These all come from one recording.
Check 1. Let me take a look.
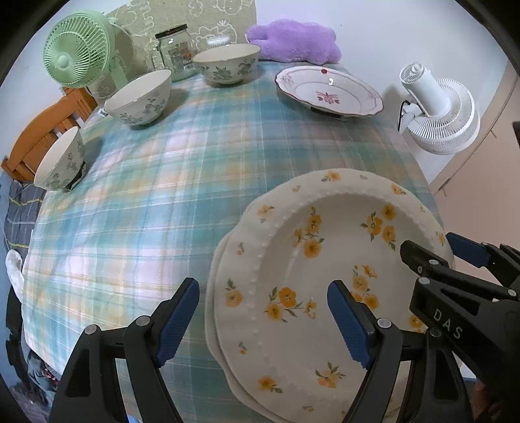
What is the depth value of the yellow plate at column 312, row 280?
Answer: 148 mm
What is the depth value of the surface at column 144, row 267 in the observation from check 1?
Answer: 170 mm
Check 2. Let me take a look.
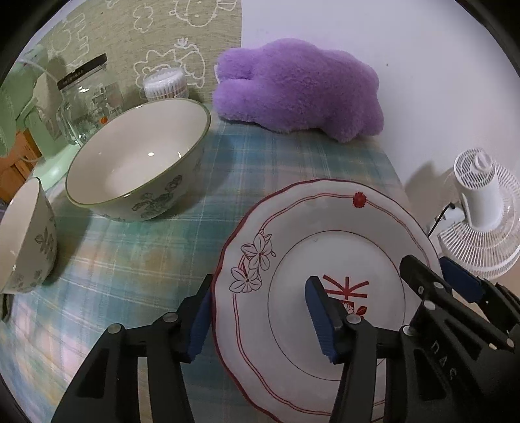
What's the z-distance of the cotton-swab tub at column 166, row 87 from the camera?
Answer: 174 mm
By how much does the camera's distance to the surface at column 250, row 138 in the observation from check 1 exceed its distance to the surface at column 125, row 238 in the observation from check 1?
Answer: 49 mm
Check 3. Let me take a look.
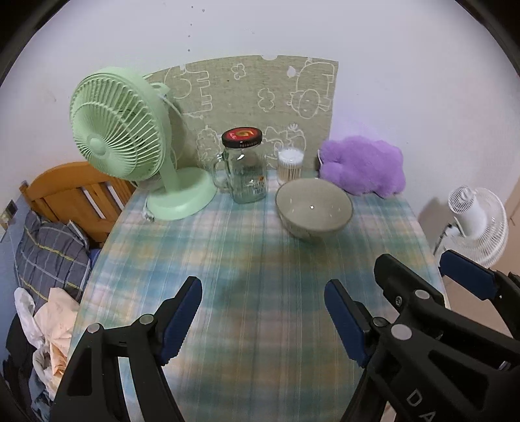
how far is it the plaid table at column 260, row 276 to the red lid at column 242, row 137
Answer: 226 mm
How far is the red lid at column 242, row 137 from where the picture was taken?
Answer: 308 mm
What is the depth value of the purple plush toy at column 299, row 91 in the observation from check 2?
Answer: 179 mm
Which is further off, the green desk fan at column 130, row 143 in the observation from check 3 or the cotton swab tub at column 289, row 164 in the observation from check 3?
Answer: the cotton swab tub
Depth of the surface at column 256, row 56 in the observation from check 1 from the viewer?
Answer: 246 mm
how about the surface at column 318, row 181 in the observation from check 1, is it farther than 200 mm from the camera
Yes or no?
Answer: no
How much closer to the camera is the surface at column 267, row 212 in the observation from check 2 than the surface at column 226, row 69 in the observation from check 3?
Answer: 177 mm
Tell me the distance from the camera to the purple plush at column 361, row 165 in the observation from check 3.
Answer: 372 mm
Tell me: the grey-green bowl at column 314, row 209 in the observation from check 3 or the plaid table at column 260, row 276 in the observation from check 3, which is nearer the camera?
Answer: the plaid table
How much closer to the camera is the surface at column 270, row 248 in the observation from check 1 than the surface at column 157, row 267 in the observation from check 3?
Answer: 176 mm
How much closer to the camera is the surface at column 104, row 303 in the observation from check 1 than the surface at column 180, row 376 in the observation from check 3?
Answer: 43 mm
